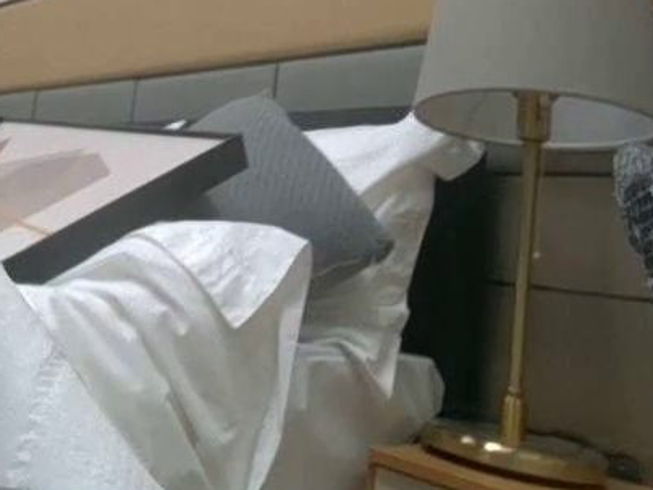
In camera coordinates, the surface at column 351, row 481 has a depth of 955mm.
In camera coordinates, the surface at column 516, row 299 has a depth of 1025mm.
In camera coordinates, the surface at column 433, row 152 has a depth of 1155mm.
In camera coordinates, the surface at column 453, row 236 has a depth of 1176mm.
In camera coordinates, the surface at column 256, row 118 has a depth of 1074mm.
In camera coordinates, the surface at column 155, row 16 has a depth of 1695mm.
The vector from the surface at column 155, row 16 to the surface at column 351, row 481 has a length of 1029mm.
